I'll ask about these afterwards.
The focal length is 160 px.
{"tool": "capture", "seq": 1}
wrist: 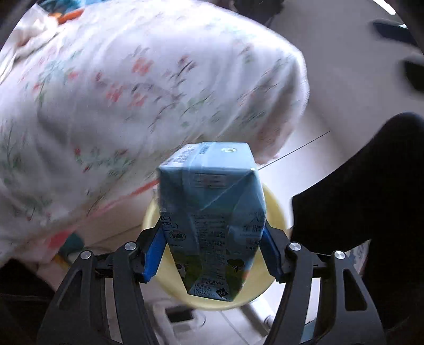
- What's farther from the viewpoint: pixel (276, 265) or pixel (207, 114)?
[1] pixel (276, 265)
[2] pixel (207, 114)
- 2
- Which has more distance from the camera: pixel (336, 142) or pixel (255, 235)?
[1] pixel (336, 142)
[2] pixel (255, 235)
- 1
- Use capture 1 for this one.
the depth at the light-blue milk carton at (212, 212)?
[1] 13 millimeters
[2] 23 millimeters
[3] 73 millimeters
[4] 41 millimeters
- 3
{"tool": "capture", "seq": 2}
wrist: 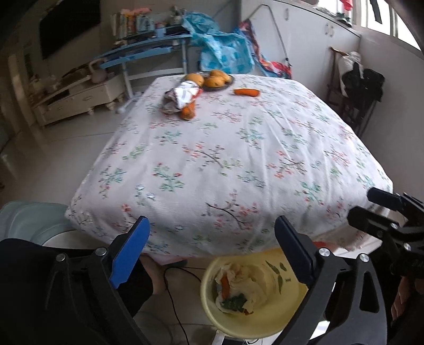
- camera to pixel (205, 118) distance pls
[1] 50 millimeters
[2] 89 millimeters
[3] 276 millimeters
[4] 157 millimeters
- 3
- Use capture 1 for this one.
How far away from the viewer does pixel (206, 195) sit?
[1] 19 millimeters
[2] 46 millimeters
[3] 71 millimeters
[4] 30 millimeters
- 3
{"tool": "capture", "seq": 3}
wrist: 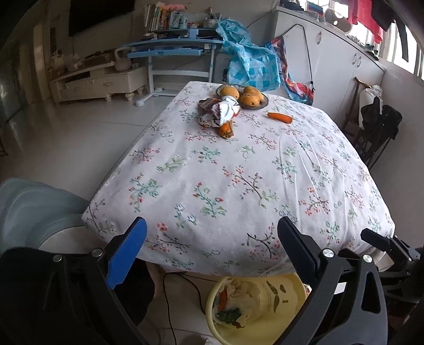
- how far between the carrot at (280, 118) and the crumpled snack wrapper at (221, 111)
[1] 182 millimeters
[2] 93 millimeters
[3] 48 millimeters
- 1
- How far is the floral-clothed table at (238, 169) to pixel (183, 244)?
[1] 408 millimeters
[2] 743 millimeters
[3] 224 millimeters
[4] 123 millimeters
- 4
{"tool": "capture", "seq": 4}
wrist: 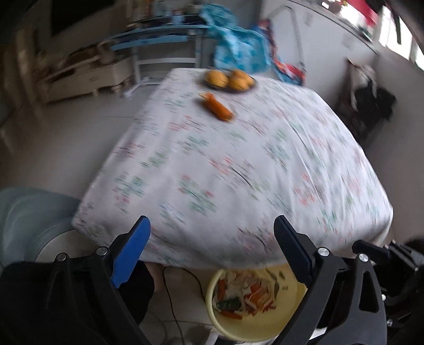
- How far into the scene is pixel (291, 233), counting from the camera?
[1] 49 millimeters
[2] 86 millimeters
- 2
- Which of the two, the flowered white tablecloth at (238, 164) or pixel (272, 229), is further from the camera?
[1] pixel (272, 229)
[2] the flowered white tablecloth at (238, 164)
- 2
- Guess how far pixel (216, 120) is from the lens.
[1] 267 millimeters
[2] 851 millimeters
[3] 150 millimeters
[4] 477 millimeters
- 1
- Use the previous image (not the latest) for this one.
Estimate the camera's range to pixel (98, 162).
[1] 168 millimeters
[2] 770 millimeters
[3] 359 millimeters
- 2
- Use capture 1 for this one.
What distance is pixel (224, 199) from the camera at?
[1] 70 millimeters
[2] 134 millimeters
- 1
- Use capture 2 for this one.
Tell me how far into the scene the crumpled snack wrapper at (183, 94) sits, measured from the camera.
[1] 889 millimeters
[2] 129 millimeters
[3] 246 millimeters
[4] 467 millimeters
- 3
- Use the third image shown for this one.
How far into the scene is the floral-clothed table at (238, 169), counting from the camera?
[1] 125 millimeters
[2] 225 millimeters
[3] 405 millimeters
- 2
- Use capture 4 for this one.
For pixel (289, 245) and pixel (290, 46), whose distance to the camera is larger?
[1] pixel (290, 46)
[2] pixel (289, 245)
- 1
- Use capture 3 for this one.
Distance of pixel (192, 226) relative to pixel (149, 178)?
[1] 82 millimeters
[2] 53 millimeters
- 1
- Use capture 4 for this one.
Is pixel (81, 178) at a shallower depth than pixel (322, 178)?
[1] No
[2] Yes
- 1
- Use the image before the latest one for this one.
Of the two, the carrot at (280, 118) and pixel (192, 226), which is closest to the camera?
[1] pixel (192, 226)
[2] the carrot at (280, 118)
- 1
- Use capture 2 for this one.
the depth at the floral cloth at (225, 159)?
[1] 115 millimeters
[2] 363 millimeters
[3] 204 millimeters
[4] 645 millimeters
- 3
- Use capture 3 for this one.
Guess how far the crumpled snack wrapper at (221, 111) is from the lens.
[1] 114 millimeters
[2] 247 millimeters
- 2
